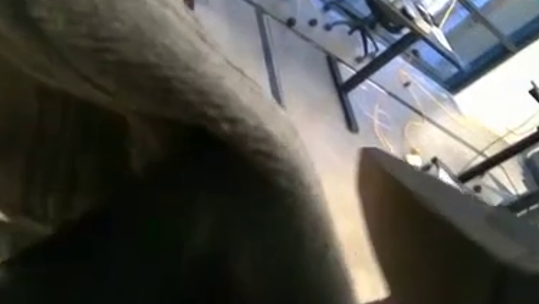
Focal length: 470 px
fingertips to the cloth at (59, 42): 0.065 m
